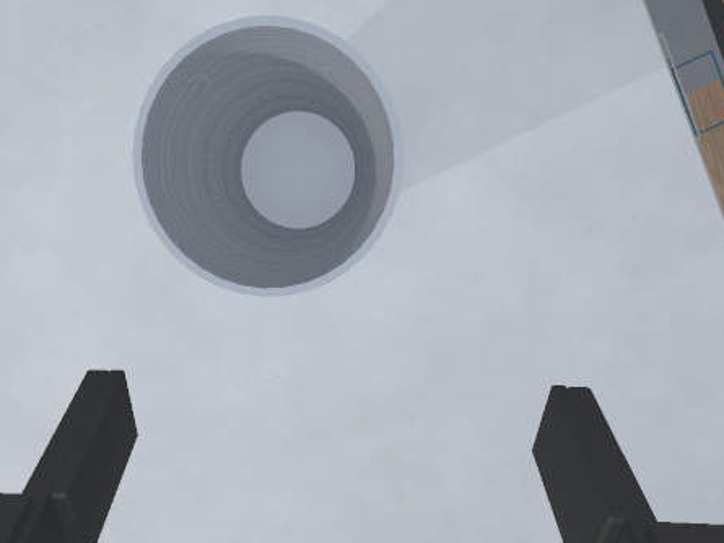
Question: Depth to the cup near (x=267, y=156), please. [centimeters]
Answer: Depth: 30.2 cm.

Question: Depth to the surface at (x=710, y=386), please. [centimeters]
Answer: Depth: 32.3 cm.

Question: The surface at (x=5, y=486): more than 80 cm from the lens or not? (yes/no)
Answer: no

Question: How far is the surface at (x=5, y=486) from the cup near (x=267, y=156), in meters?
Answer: About 0.244 m apart.

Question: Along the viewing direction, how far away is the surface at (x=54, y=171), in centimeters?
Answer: 30.6 cm or so.

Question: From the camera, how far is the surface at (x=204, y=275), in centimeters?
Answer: The camera is 20.5 cm from the surface at (x=204, y=275).

